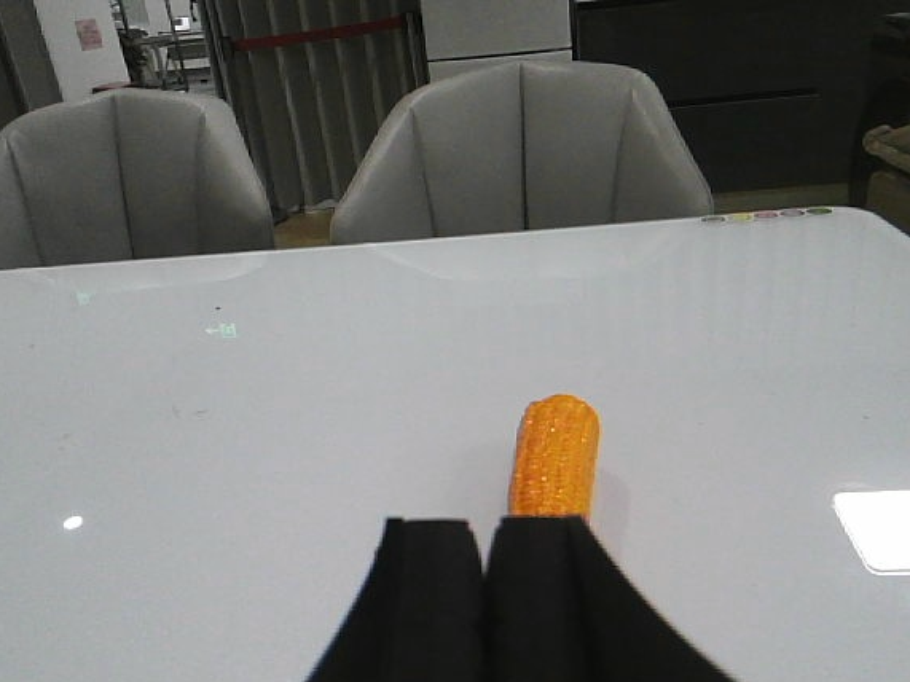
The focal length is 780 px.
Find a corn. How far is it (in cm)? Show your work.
Position in the image: (553, 456)
Opposite edges: (515, 452), (597, 462)
Size in pixels = √((597 - 515)² + (462 - 452)²) = 83 px
Real size ≈ 4.3 cm
Depth = focal length × real size / size in pixels = 780 × 4.3 / 83 = 40.4 cm
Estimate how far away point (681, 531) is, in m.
0.40
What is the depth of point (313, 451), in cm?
49.9
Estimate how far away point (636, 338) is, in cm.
60.6
